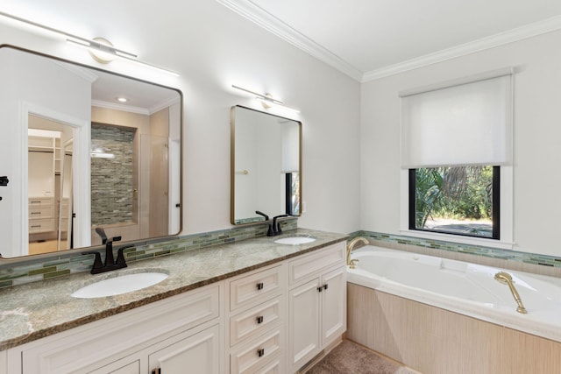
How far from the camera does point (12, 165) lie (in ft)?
3.72

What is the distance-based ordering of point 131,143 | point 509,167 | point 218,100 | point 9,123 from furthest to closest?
point 509,167 → point 218,100 → point 131,143 → point 9,123

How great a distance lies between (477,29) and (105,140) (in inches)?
117

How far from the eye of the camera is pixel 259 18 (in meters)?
2.09

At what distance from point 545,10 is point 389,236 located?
2.33 m

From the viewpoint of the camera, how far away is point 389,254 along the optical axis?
293cm

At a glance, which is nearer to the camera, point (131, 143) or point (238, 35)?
point (131, 143)

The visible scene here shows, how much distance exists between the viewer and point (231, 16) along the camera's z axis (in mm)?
1948

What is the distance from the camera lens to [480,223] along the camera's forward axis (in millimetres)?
2695

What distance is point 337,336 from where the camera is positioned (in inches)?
82.2

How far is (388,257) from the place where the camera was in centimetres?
292

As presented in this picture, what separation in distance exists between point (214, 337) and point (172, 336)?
215 mm

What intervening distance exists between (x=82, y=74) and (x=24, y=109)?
0.31 m

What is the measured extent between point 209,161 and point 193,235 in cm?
50

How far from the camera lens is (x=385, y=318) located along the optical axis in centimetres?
213

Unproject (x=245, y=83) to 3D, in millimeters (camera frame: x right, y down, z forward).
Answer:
(-261, -779, 2059)

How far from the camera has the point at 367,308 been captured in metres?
2.22

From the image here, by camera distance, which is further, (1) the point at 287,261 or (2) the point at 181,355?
(1) the point at 287,261

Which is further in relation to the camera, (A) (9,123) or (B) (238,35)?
(B) (238,35)

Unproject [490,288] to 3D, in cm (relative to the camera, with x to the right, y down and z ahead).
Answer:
(174, 84, 226)

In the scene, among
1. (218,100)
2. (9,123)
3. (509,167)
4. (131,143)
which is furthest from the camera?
(509,167)

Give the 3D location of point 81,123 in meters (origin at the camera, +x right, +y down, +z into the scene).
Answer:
(-0.96, -0.30, 1.32)

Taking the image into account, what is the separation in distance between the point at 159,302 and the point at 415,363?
1888 millimetres
